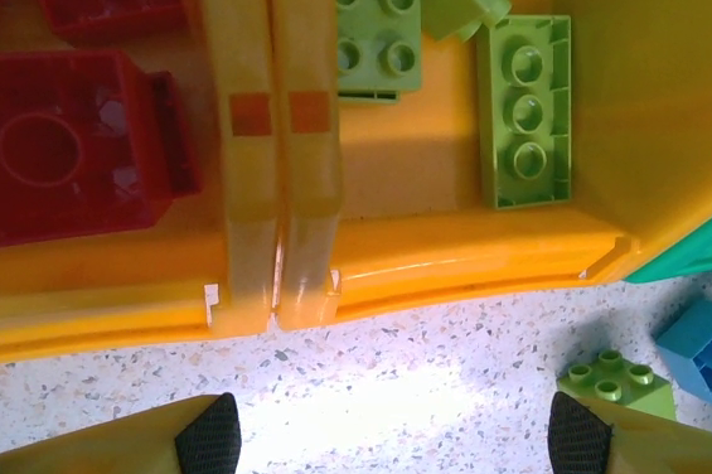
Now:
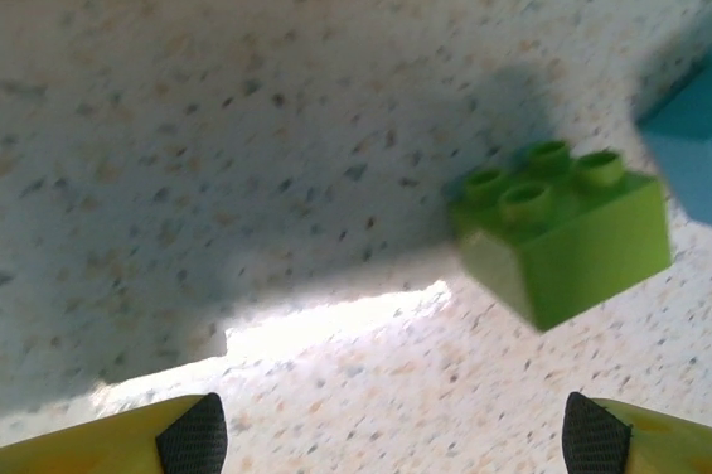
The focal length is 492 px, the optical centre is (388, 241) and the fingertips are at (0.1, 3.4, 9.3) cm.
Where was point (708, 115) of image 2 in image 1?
[690, 343]
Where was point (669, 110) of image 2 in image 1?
[669, 334]
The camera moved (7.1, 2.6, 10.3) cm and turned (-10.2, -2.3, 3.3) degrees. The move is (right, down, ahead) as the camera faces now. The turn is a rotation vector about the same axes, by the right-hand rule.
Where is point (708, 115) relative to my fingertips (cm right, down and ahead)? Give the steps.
Match in image 1: (690, 343)
Lens distortion: small
Corrected for the turn = (690, 343) rotated by (10.2, 2.3, -3.3) degrees = (715, 237)
Disparity in y = 237 − 115 = 122 px
Pixels from centre = 237 − 241 = -4 px
Depth = (focal length × move down − pixels from centre × move ahead) / disparity = (492 × 2.6 − (-4) × 10.3) / 122 = (1279.2 − (-41.2)) / 122 = 1320.4 / 122 = 10.8 cm
Right of the camera = (x − centre x) × depth / focal length = (708 − 388) × 10.8 / 492 = 7.0 cm
Down from the camera = (y − centre y) × depth / focal length = (115 − 241) × 10.8 / 492 = -2.8 cm
From the fingertips = (right, down, depth) − fingertips = (7.0, -2.8, 10.8) − (0.1, 3.4, 9.3) = (6.9, -6.2, 1.5) cm
Between the fingers? no
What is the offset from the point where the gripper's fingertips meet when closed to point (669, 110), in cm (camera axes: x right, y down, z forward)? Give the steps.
Match in image 1: (669, 334)
Lens distortion: small
Corrected for the turn = (669, 334) rotated by (10.2, 2.3, -3.3) degrees = (694, 230)
Disparity in y = 230 − 110 = 120 px
Pixels from centre = 230 − 241 = -11 px
Depth = (focal length × move down − pixels from centre × move ahead) / disparity = (492 × 2.6 − (-11) × 10.3) / 120 = (1279.2 − (-113.3)) / 120 = 1392.5 / 120 = 11.6 cm
Right of the camera = (x − centre x) × depth / focal length = (669 − 388) × 11.6 / 492 = 6.6 cm
Down from the camera = (y − centre y) × depth / focal length = (110 − 241) × 11.6 / 492 = -3.1 cm
From the fingertips = (right, down, depth) − fingertips = (6.6, -3.1, 11.6) − (0.1, 3.4, 9.3) = (6.5, -6.5, 2.3) cm
Between the fingers? no
